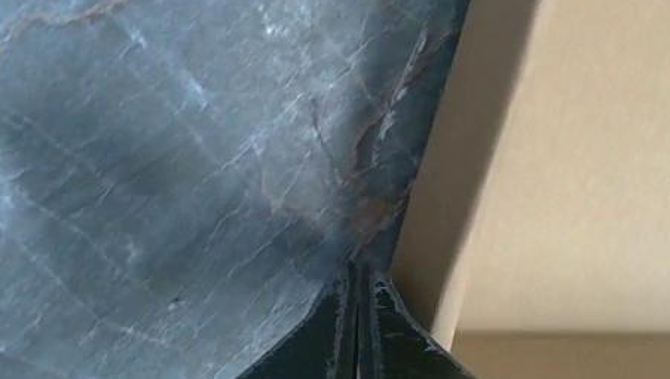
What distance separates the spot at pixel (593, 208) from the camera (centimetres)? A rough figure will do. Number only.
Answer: 17
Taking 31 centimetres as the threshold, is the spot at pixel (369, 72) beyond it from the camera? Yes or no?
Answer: no
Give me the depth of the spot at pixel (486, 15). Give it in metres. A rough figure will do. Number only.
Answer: 0.13
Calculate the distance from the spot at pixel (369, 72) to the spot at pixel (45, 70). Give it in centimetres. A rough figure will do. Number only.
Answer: 6
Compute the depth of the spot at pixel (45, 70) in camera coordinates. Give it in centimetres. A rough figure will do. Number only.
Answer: 12
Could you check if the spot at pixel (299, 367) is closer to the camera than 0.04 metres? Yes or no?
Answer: no
